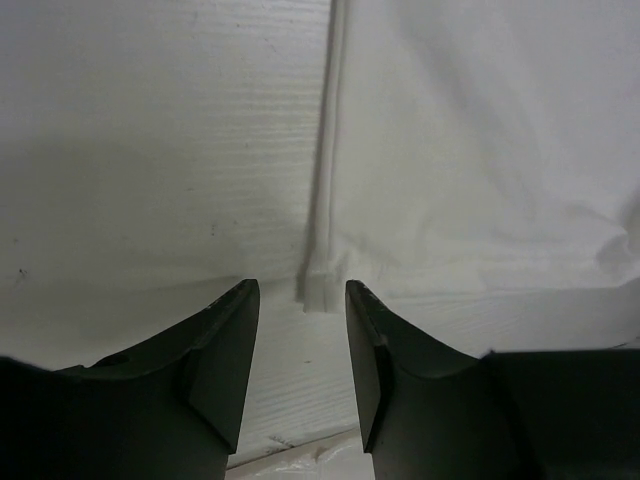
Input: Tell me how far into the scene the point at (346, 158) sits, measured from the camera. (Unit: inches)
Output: The depth is 6 inches.
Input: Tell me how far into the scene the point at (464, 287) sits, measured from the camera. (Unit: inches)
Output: The depth is 8 inches.
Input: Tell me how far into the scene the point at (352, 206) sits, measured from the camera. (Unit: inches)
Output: The depth is 6 inches.
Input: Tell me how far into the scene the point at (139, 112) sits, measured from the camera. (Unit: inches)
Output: The depth is 5 inches.
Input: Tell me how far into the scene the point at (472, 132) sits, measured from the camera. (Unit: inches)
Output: The depth is 7 inches.
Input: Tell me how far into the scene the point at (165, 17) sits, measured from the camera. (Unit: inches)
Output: The depth is 5 inches.
